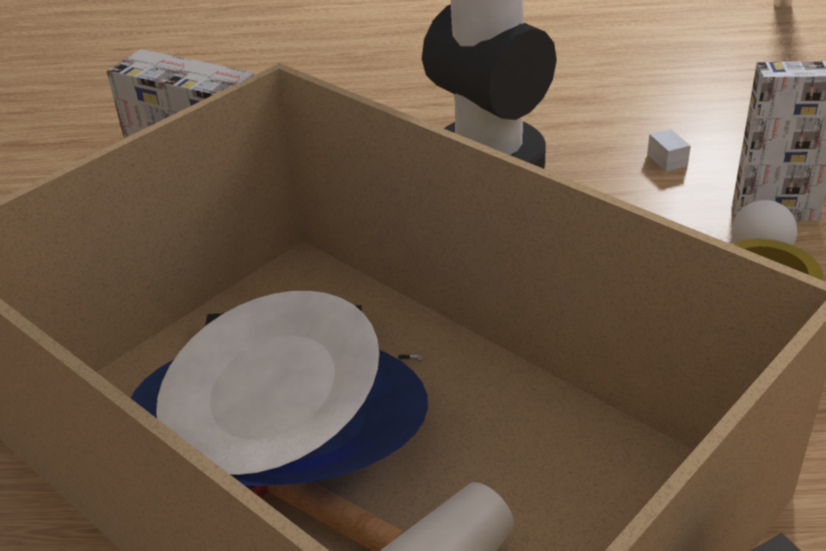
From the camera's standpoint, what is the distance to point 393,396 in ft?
2.960

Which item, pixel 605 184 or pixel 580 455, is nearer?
pixel 580 455

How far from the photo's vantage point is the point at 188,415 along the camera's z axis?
0.836 m

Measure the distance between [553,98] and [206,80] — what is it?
552mm

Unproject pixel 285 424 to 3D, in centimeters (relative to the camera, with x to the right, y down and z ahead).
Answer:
(-10.3, 11.9, 81.2)

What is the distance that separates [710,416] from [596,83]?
703 millimetres

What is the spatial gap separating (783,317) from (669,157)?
0.518 meters

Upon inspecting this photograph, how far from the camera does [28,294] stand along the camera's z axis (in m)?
0.909

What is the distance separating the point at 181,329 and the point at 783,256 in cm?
62.5

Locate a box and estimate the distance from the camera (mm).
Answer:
[785, 139], 1091 mm

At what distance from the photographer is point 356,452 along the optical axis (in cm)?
82.0

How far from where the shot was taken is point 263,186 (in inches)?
42.54

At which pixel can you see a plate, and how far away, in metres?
(270, 380), 0.851 metres

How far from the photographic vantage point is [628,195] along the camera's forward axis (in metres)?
1.212

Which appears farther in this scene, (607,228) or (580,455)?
(580,455)

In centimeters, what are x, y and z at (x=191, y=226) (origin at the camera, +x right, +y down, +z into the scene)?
(-22.4, -4.9, 102.5)

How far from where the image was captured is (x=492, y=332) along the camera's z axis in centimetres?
100.3

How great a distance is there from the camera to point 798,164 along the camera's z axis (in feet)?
3.635

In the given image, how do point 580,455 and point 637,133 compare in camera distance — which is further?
point 637,133
